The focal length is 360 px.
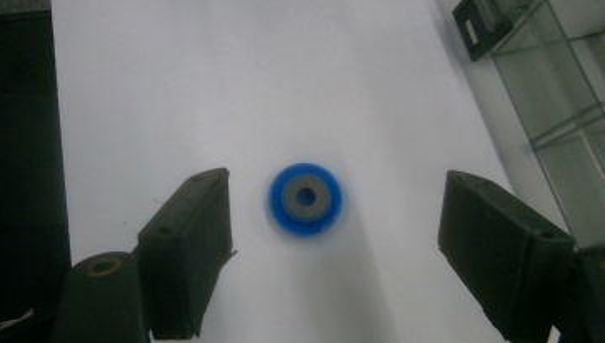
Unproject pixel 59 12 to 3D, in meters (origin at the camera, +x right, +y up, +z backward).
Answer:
(-0.113, 0.074, -0.166)

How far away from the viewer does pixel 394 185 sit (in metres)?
0.153

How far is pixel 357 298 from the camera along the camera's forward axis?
140 mm

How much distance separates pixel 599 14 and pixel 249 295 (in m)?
0.193

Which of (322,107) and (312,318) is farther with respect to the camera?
(322,107)

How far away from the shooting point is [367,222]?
0.486 feet

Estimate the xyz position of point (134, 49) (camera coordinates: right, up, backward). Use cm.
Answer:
(-7.6, 5.6, -16.3)

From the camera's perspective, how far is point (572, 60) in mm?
126

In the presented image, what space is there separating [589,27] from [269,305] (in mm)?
193

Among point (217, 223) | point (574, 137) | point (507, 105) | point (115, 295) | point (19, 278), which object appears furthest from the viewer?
point (19, 278)

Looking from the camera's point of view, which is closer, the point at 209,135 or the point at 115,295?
the point at 115,295

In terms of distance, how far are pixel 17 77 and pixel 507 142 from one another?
281mm

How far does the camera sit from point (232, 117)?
6.20 inches

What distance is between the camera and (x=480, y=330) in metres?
0.140

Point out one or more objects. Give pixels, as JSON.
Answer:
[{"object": "blue ring", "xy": [305, 198]}]

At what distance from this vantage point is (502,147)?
161mm

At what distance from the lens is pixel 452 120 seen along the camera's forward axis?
16.3cm

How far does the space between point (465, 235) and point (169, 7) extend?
162mm
